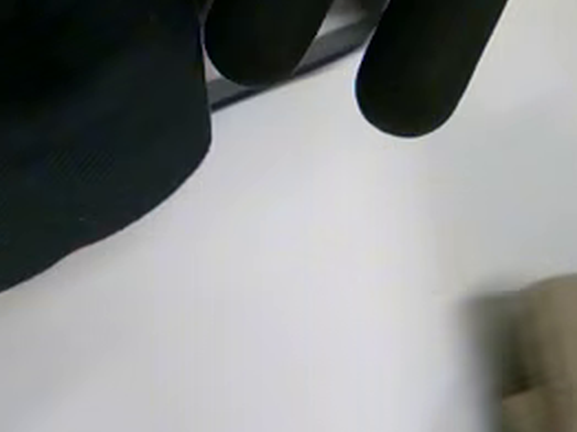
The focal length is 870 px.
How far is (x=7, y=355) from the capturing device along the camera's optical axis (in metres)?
0.208

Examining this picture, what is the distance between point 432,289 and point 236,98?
12.1cm

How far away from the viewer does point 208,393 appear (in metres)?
0.257

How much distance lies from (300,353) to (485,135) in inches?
7.21

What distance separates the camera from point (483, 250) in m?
0.402

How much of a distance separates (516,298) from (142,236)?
0.221 m

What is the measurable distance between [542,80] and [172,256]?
31.5 cm

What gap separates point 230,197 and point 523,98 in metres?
0.246

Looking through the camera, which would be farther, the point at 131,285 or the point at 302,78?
the point at 302,78

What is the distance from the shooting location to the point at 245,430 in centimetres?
26.6

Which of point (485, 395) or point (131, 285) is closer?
point (131, 285)

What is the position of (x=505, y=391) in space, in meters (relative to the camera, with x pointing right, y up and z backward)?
(0.087, -0.071, -0.388)

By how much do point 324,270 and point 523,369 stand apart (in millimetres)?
135

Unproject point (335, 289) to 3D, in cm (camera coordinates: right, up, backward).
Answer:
(1.5, -2.5, -31.4)

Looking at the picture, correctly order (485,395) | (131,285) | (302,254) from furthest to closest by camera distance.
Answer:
(485,395), (302,254), (131,285)

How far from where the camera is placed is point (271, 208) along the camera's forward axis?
296 mm

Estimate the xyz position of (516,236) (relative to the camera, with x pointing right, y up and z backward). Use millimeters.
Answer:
(104, -8, -430)

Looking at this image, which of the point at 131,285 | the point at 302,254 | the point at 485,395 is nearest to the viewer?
the point at 131,285

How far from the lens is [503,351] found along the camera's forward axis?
1.294 feet

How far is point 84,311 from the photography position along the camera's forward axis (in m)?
0.228

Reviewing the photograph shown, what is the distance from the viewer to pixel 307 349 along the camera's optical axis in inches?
11.63

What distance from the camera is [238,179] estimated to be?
0.286 m
